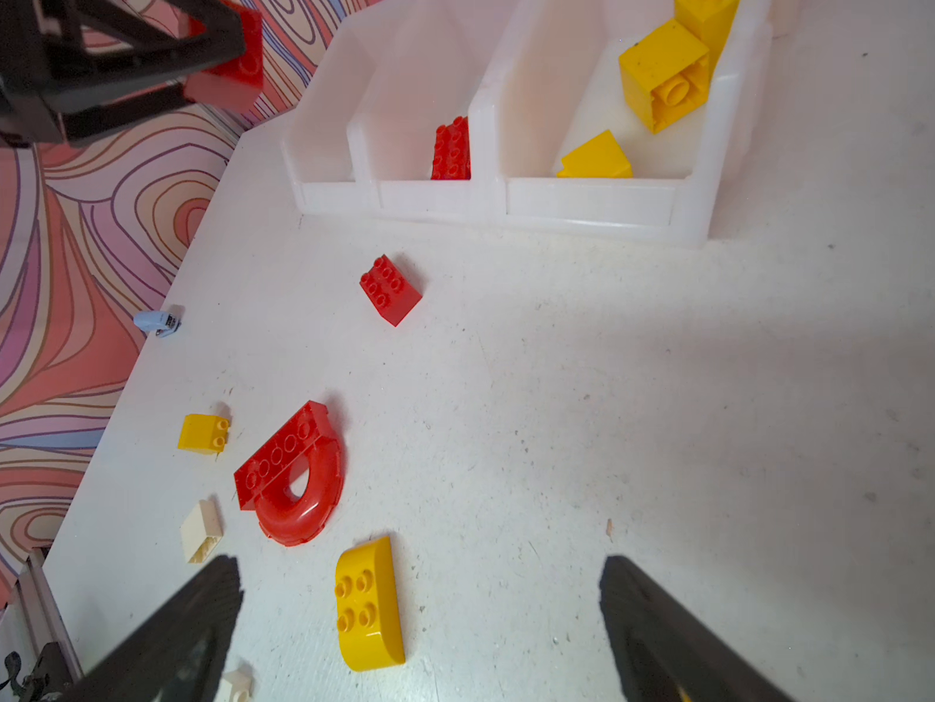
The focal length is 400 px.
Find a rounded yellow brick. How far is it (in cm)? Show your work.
Position in the image: (366, 602)
Endpoints: (337, 608), (397, 601)
Apparent size = √((397 - 337)² + (608 - 601)²) = 60 px
Real size ≈ 3.7 cm
Distance from the camera = focal length × real size / apparent size = 400 × 3.7 / 60 = 24.7 cm
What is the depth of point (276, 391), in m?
0.389
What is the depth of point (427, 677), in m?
0.217
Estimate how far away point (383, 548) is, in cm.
25.0
